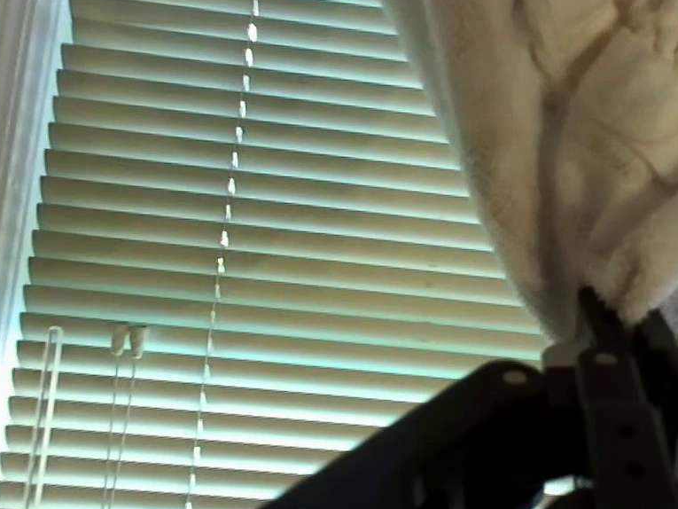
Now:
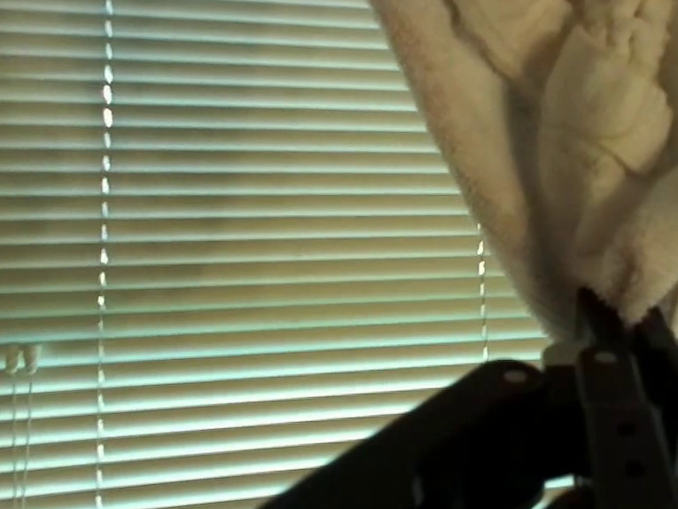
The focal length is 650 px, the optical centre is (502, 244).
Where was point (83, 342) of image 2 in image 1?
[191, 330]
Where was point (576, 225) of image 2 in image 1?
moved
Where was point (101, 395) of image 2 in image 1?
[204, 391]
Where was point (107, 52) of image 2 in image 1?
[251, 6]
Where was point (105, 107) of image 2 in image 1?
[243, 69]
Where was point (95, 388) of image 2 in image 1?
[199, 383]
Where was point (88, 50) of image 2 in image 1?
[231, 2]
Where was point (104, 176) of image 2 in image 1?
[232, 147]
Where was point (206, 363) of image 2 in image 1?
[315, 371]
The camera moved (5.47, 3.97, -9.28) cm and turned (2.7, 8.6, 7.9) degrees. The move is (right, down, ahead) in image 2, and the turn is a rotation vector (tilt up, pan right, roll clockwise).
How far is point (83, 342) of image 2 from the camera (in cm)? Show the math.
Match in image 1: (191, 330)
Lens distortion: small
Without the rotation = (191, 330) rotated by (-2.7, -8.6, -7.9) degrees = (76, 424)
Shift in y = 424 − 342 = 82 px
Pixels from centre = 424 − 244 = 180 px
Depth = (focal length × move down − pixels from centre × move ahead) / shift = (650 × 3.97 − 180 × (-9.28)) / 82 = (2580.5 − (-1670.4)) / 82 = 4250.9 / 82 = 51.8 cm
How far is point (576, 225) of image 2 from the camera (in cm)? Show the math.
Match in image 1: it moved, so can't triangulate
Depth ≈ 15.7 cm
